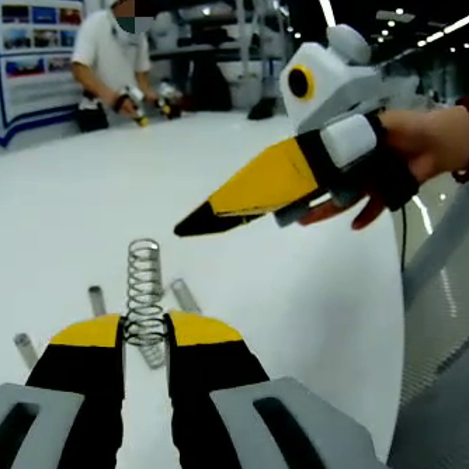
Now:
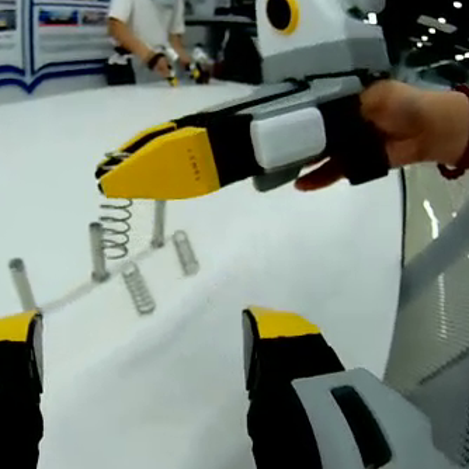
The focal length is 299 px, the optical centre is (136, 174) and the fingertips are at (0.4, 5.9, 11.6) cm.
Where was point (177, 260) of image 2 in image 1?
[178, 307]
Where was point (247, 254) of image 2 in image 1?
[251, 293]
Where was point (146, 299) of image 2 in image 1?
[157, 353]
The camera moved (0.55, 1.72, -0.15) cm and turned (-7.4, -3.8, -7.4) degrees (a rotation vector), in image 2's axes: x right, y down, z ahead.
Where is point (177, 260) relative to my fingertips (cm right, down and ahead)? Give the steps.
Same point in image 1: (178, 307)
Lens distortion: too large to triangulate
Estimated depth ≈ 28.3 cm
Right of the camera ≈ 4.1 cm
Down from the camera ≈ 8.4 cm
From the fingertips = (right, down, depth) - fingertips = (4.1, 8.4, 28.3) - (0.4, 5.9, 11.6) = (3.7, 2.5, 16.7) cm
Between the fingers? no
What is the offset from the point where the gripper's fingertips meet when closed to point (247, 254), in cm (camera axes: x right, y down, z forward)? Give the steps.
Same point in image 1: (251, 293)
Lens distortion: too large to triangulate
Estimated depth ≈ 28.7 cm
Right of the camera ≈ 11.6 cm
Down from the camera ≈ 8.3 cm
From the fingertips = (right, down, depth) - fingertips = (11.6, 8.3, 28.7) - (0.4, 5.9, 11.6) = (11.2, 2.4, 17.1) cm
Between the fingers? no
